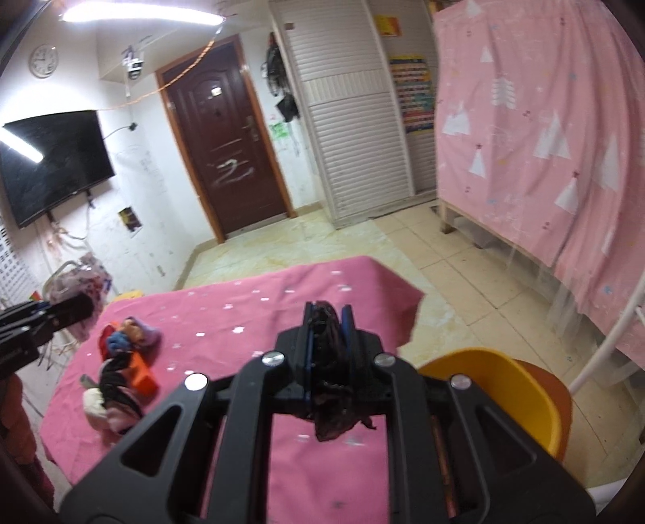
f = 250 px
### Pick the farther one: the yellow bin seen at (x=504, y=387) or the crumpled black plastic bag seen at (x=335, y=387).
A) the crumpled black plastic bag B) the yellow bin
B

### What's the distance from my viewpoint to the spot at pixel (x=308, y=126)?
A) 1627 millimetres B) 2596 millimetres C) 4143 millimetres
A

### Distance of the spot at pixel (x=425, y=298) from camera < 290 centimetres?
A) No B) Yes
B

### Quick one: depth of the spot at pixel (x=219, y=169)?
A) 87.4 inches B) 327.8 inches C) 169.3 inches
A

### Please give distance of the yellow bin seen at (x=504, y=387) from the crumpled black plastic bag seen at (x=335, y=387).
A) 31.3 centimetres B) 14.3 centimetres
A

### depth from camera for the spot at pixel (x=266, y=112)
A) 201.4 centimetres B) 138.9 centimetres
A

